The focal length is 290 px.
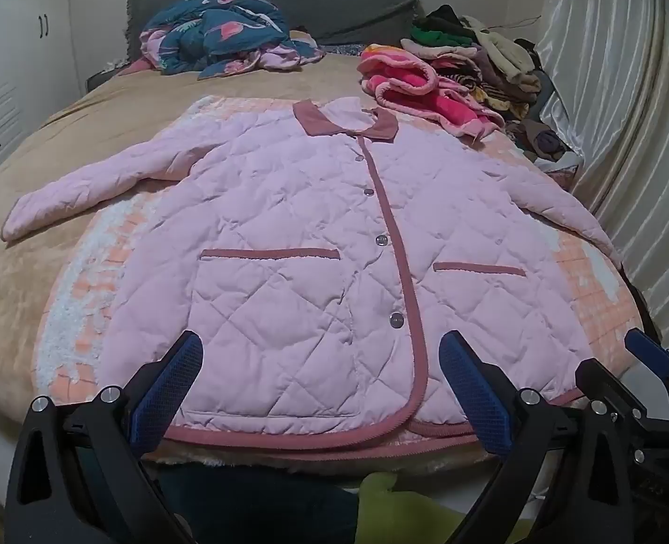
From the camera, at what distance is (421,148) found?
1.697 ft

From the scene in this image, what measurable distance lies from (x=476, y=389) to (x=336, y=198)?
317mm

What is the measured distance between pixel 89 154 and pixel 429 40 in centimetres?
190.7

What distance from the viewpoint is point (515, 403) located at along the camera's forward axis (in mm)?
65

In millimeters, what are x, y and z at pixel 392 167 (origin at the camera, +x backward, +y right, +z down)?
(-446, 97, -169)

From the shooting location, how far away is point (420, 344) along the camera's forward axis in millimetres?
249

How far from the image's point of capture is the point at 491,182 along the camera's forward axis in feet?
1.432

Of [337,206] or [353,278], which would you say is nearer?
[353,278]

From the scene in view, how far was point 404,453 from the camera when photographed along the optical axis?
212 mm

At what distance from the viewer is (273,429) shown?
19.8cm

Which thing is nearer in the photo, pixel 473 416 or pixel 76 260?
pixel 473 416

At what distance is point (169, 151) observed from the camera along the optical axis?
38.4 centimetres

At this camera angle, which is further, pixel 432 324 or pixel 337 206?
pixel 337 206

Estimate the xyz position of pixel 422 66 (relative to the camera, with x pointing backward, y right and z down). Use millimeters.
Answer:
(-696, 283, -623)

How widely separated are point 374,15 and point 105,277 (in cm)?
218.9

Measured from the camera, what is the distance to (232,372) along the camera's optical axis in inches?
8.29

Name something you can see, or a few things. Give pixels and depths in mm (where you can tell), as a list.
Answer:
- bed [0,285]
- pink quilted jacket [301,248]: 294 mm

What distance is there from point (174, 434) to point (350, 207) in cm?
31.3
